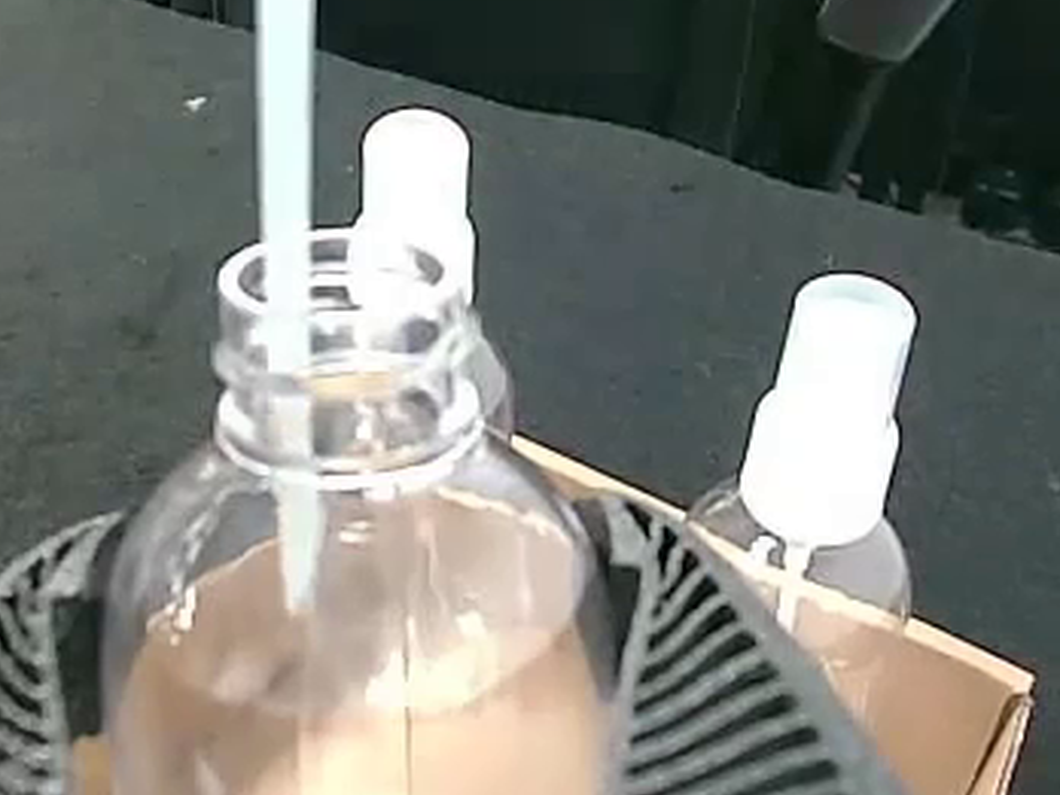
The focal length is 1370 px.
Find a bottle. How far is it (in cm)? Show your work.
Location: (360, 750)
Opposite edges: (108, 639), (607, 639)
Apparent size = 607 - 108 = 499 px
Physical size: about 4.2 cm
Distance = focal length * physical size / apparent size = 1370 * 4.2 / 499 = 11.5 cm
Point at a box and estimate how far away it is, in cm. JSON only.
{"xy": [957, 705], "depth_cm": 25.2}
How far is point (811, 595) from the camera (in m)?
0.214
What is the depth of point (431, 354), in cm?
10.8
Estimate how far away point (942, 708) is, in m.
0.254
